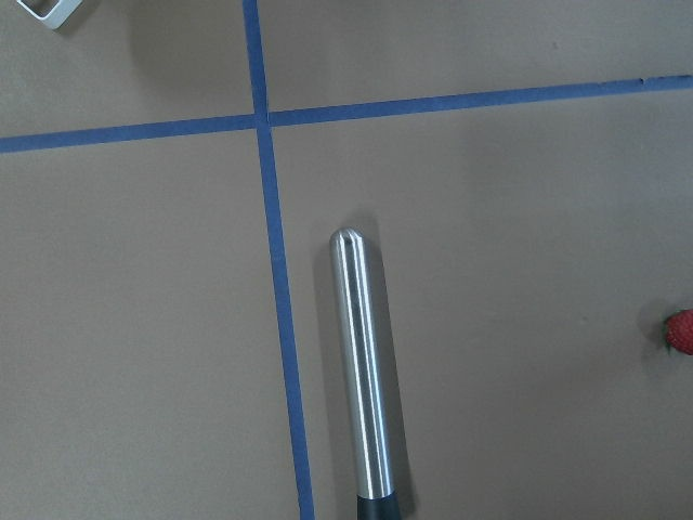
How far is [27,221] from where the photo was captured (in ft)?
1.071

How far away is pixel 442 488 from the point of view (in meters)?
0.345

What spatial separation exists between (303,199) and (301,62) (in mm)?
92

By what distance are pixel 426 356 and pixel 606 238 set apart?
15.0 cm

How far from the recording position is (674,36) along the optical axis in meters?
0.350

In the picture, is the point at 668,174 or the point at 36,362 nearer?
the point at 36,362

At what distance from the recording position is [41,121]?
0.326 metres

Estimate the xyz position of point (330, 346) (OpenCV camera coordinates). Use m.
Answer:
(-0.011, 0.056, 0.339)

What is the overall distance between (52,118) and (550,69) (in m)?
0.334

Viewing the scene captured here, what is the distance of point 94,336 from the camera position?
12.98 inches

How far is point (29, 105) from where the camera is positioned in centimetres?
32.6

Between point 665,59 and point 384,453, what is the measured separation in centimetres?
33.3

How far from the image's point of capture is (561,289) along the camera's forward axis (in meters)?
0.348

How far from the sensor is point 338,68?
33.7 centimetres

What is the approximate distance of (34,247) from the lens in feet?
1.073

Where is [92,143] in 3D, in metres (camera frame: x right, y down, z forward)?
(-0.166, -0.078, 0.328)

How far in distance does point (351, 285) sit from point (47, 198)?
0.206 metres

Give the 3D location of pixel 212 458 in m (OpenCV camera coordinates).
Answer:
(-0.089, 0.130, 0.335)

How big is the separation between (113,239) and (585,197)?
1.048 ft
